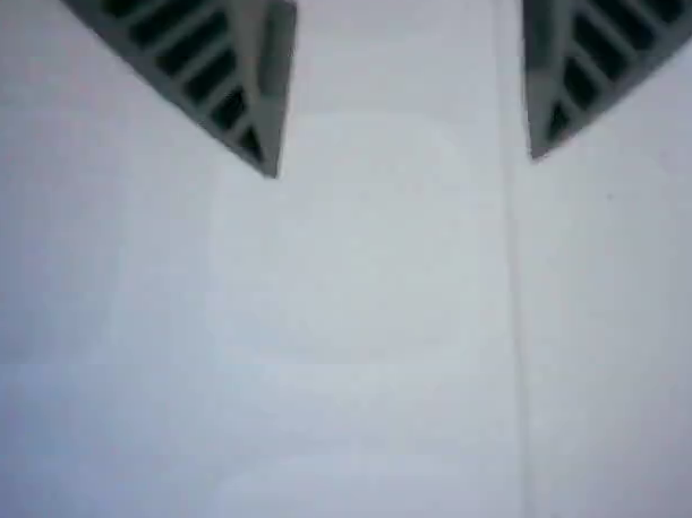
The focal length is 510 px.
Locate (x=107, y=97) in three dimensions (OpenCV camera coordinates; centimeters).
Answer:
(-10.4, -7.0, 22.5)

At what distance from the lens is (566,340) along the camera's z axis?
0.768 ft

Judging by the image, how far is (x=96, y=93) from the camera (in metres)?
0.23

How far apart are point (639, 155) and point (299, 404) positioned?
0.19m

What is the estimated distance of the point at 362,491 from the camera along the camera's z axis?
25.4cm

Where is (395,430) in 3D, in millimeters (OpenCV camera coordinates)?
(24, 83, 247)

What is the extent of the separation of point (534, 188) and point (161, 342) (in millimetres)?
185

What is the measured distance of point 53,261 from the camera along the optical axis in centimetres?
24.1

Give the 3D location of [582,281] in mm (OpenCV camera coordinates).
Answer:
(106, 10, 228)

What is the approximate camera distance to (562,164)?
0.720ft

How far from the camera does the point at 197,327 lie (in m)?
0.24

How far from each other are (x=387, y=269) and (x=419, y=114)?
0.07 meters

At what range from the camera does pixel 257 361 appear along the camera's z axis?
244 millimetres

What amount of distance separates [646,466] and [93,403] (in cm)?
26.8

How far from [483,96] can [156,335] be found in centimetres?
18.4

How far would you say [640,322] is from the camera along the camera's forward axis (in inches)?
9.07

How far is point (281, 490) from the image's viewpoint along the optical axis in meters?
0.26

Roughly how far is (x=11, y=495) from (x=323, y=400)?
17.2 centimetres
